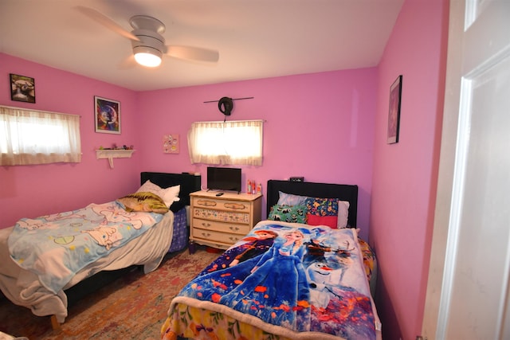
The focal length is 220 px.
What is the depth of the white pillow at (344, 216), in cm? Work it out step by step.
Edge pixels: (343, 200), (343, 228)
True size ~ 33.7 cm
Apparent size = 228 - 200 = 28 px
Depth = focal length * true size / apparent size = 220 * 33.7 / 28 = 264.8 cm
